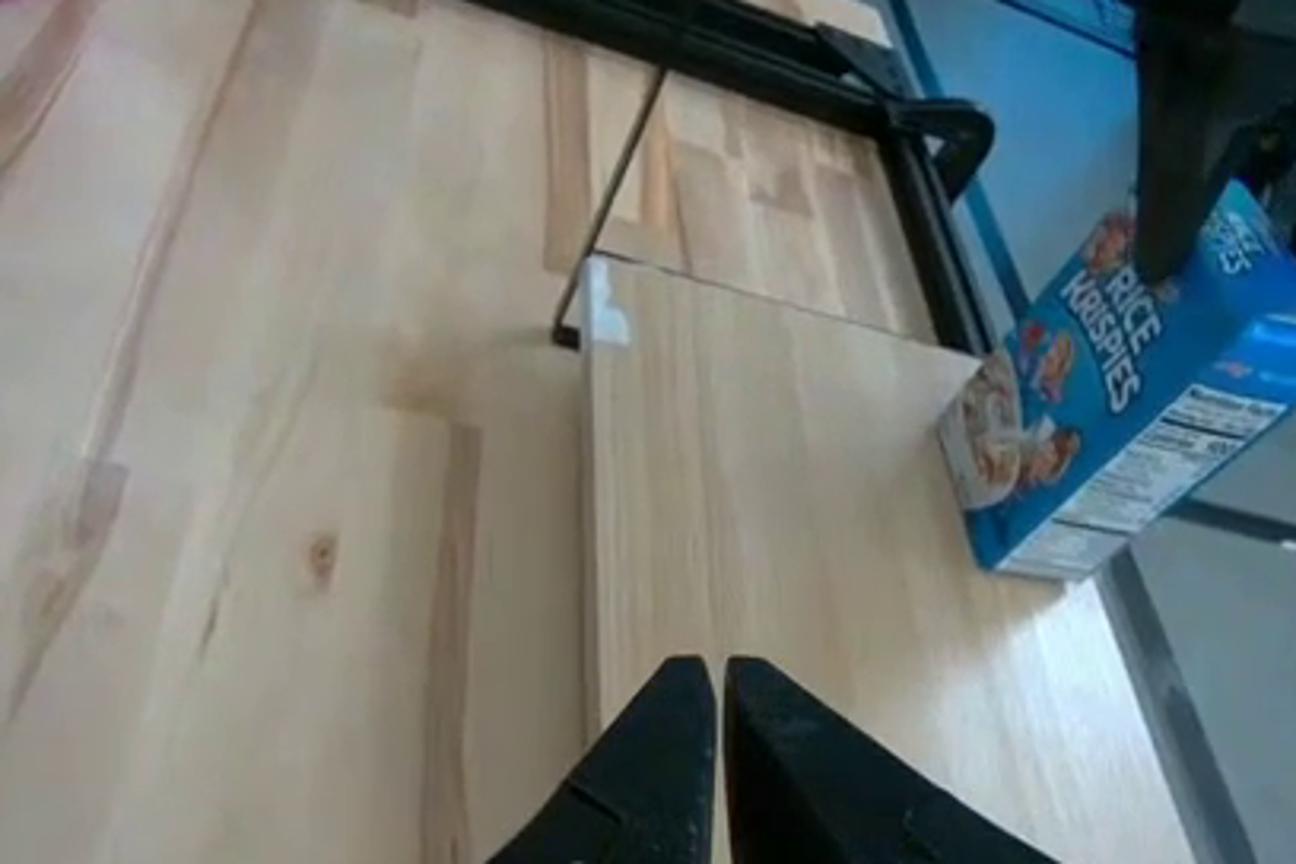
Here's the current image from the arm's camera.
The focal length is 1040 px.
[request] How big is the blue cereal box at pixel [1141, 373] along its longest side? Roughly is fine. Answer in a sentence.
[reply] It measures roughly 13 cm.
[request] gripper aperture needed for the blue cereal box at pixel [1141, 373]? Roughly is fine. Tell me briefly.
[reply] Close to 8 cm.
